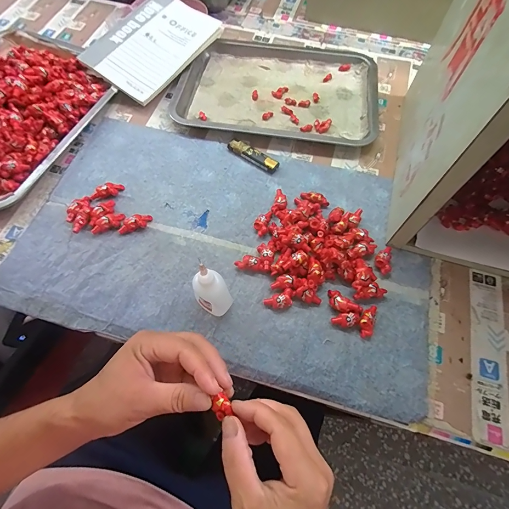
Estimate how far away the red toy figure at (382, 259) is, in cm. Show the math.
Edge pixels: (386, 246), (385, 275)
True size ≈ 3.6 cm
Apparent size = √((386 − 385)² + (275 − 246)²) = 29 px
Focal length ≈ 310 px
Depth = focal length × true size / apparent size = 310 × 3.6 / 29 = 38.5 cm
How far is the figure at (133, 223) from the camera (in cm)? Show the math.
Edge pixels: (118, 229), (152, 218)
True size ≈ 4.7 cm
Apparent size = √((152 − 118)² + (229 − 218)²) = 36 px
Depth = focal length × true size / apparent size = 310 × 4.7 / 36 = 40.5 cm
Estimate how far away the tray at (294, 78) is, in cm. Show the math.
Edge pixels: (178, 82), (378, 105)
True size ≈ 33.4 cm
Apparent size = √((378 − 178)² + (105 − 82)²) = 201 px
Depth = focal length × true size / apparent size = 310 × 33.4 / 201 = 51.5 cm
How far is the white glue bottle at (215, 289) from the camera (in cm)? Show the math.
Edge pixels: (192, 279), (232, 304)
True size ≈ 4.8 cm
Apparent size = √((232 − 192)² + (304 − 279)²) = 47 px
Depth = focal length × true size / apparent size = 310 × 4.8 / 47 = 31.7 cm
